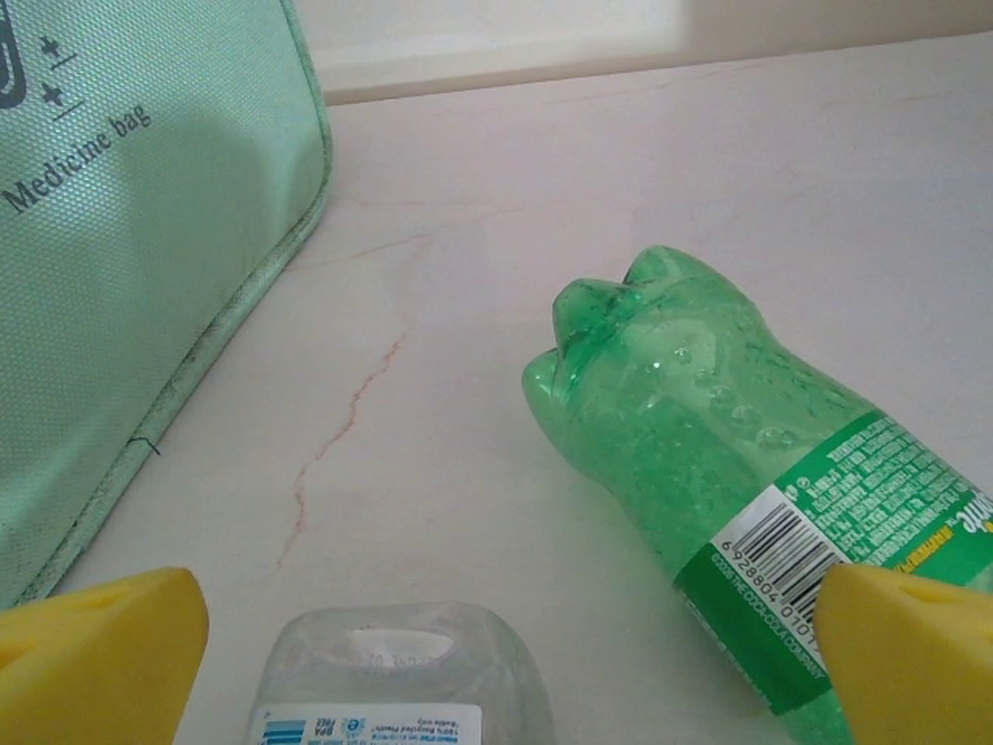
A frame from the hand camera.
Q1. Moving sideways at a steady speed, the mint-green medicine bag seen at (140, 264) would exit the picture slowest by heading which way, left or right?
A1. right

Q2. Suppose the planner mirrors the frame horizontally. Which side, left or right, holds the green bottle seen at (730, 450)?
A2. left

